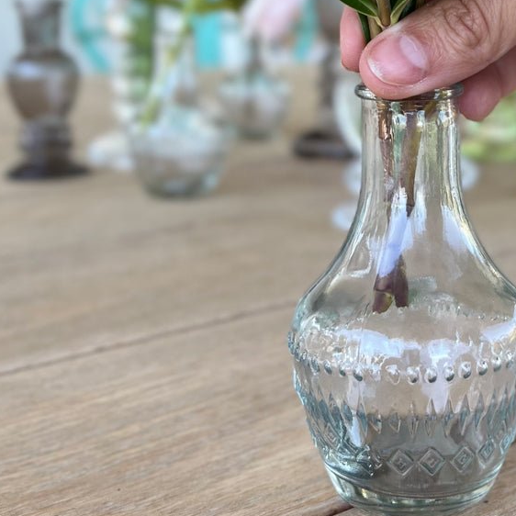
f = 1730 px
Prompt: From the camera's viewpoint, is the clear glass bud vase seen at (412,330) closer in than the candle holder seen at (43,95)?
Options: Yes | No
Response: Yes

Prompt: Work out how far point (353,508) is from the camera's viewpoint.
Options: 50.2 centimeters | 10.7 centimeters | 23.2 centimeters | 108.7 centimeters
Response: 50.2 centimeters

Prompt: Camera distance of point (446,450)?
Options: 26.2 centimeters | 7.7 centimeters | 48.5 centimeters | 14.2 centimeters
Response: 48.5 centimeters

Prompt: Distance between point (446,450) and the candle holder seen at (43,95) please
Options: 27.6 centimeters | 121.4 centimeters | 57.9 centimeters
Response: 57.9 centimeters

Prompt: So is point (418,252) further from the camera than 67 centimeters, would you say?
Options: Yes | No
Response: No

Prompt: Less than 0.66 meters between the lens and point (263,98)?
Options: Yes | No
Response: No

